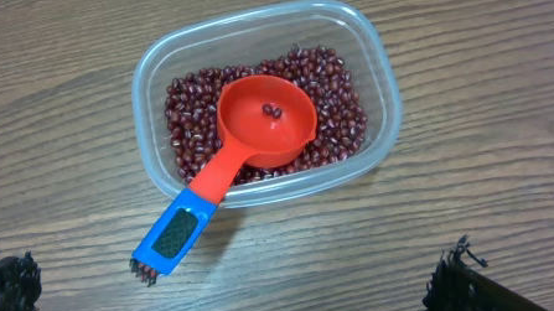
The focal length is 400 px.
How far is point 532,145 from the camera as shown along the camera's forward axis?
317 millimetres

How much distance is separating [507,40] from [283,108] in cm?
19.7

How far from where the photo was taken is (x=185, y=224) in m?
0.210

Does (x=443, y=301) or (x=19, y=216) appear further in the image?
(x=19, y=216)

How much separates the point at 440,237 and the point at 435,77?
12.3 centimetres

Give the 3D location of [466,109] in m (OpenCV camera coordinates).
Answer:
(0.145, -0.036, 0.322)

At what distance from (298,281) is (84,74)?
0.782 ft

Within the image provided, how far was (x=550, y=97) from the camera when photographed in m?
0.326

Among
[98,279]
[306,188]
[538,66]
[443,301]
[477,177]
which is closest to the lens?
[443,301]

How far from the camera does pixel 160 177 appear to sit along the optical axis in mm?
231

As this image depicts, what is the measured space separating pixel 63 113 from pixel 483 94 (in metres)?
0.336

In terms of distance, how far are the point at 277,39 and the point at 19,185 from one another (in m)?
0.232

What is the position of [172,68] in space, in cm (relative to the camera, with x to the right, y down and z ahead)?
(-7.2, -6.0, 26.9)

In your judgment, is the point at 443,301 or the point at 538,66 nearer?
the point at 443,301

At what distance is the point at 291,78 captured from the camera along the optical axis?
0.975 feet

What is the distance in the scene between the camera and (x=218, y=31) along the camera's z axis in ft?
0.840

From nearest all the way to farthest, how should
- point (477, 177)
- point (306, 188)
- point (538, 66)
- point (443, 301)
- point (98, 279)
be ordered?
point (443, 301)
point (306, 188)
point (98, 279)
point (477, 177)
point (538, 66)

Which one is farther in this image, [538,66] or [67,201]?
[538,66]

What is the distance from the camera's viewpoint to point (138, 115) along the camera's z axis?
0.238 m

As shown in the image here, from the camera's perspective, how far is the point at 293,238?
298 mm

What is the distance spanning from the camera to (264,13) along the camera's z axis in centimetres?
25.4

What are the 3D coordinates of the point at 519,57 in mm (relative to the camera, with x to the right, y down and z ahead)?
(191, -78, 333)

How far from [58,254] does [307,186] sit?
198 millimetres
